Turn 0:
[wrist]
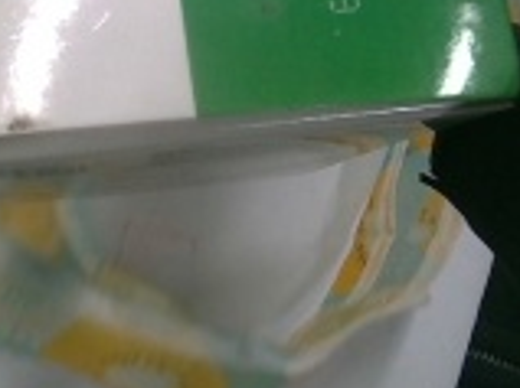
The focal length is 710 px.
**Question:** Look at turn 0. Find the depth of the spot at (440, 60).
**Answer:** Roughly 7.9 centimeters.

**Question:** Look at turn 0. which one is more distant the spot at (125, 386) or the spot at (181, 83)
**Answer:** The spot at (125, 386) is deeper.

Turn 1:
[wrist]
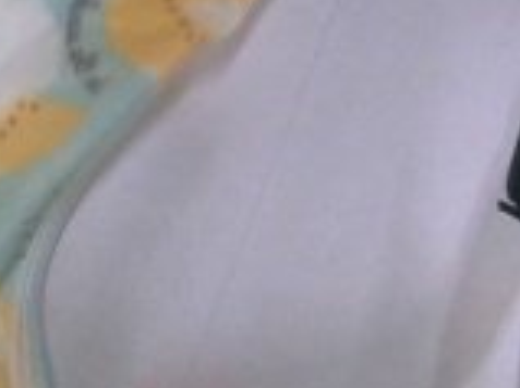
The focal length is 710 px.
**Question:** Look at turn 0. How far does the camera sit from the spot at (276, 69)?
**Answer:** Looks like 7.4 centimeters.

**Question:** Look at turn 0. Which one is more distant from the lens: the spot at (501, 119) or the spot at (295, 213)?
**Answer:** The spot at (295, 213), by depth.

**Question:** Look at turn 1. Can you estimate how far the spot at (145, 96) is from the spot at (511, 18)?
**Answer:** It comes to 11.5 centimeters.

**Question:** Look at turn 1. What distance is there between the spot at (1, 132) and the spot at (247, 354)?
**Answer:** Just about 6.4 centimeters.

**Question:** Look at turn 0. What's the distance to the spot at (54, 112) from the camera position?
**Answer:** Roughly 6.8 centimeters from the viewpoint.

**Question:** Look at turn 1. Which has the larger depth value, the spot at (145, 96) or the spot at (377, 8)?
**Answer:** It would be the spot at (377, 8).

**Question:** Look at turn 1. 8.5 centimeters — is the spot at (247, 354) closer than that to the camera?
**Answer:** No.

